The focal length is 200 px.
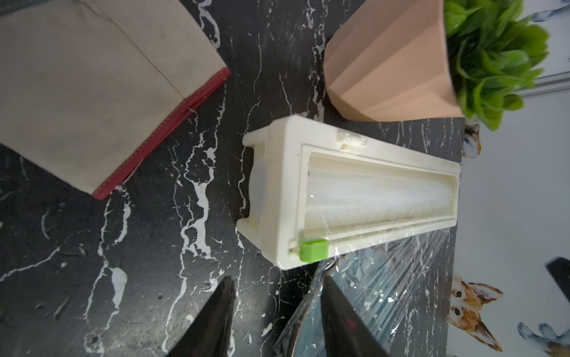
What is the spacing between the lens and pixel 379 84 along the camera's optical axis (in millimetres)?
181

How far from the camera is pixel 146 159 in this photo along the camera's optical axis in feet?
0.476

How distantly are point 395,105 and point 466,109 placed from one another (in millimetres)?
52

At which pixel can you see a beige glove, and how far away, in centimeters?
(92, 86), 12.1 centimeters

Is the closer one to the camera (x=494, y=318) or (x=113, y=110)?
(x=113, y=110)

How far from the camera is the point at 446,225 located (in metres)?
0.280

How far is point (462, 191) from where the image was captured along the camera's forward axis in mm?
582

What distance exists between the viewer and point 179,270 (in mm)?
160

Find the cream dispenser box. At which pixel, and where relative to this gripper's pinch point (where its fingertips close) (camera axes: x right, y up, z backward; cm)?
(345, 191), offset (5.5, 3.7, -7.2)

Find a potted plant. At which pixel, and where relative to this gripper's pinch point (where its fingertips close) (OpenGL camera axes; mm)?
(392, 62), offset (92, 136, -67)

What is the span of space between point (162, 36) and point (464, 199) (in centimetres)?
77.6

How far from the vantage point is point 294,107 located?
0.218 metres

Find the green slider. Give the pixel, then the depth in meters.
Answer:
(313,250), 0.127 meters

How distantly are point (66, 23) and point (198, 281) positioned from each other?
18.2 centimetres

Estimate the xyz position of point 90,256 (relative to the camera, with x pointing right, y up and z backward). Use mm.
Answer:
(-123, -50, -130)

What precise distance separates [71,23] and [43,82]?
3.6cm

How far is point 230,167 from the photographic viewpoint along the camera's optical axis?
0.180 metres

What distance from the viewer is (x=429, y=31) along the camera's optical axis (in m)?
0.136

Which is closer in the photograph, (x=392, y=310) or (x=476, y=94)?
(x=476, y=94)

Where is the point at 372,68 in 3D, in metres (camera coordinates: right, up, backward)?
(0.084, 0.089, -0.178)

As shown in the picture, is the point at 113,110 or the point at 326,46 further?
the point at 326,46
